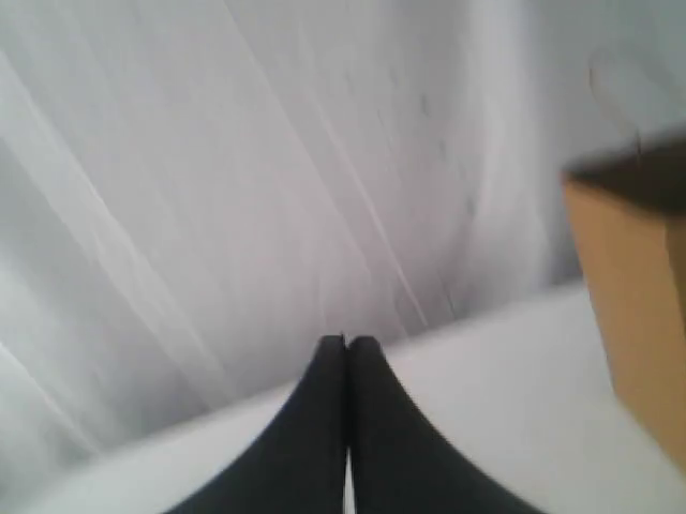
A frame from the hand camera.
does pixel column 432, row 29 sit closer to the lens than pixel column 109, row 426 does yes
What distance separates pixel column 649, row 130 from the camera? ~27.6 in
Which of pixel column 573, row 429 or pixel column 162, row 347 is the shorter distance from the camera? pixel column 573, row 429
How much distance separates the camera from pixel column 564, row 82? ~26.5 in
